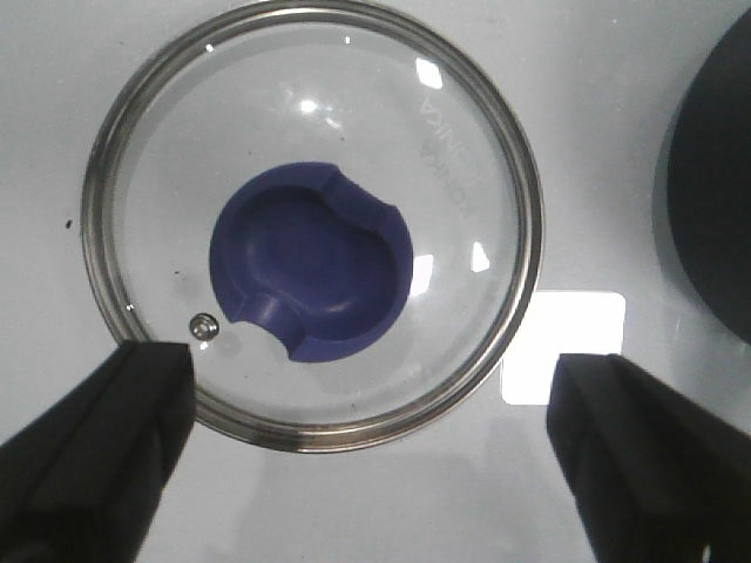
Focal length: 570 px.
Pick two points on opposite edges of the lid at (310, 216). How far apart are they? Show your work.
Real size ≈ 17.9 cm
Opposite edges: (149, 60), (481, 382)
Size in the image = √((481 - 149)² + (382 - 60)²) = 463 px
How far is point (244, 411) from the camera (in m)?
0.24
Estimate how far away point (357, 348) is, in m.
0.18
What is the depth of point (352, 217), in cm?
17.8
